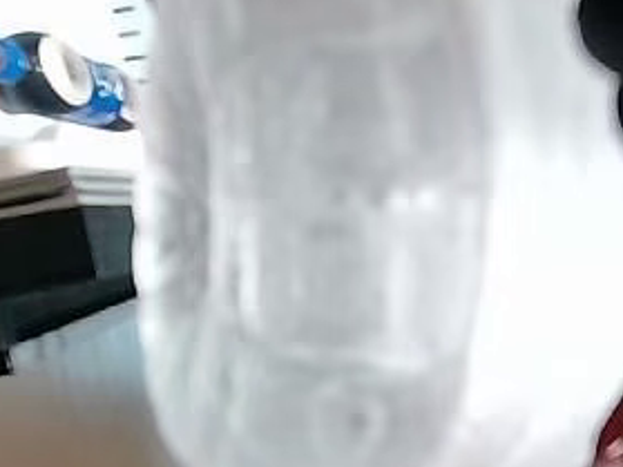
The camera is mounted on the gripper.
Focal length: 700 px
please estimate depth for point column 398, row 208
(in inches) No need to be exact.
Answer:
About 3 in.
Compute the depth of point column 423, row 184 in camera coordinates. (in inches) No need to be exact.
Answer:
About 3 in.
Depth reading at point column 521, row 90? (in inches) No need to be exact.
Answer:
About 3 in.
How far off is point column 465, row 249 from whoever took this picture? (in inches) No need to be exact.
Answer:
About 3 in.
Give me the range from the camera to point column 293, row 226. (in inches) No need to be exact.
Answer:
About 3 in.
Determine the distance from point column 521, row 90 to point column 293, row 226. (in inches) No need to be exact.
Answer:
About 1 in.
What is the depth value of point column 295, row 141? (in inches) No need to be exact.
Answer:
About 3 in.
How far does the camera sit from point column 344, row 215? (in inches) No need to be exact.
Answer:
About 3 in.
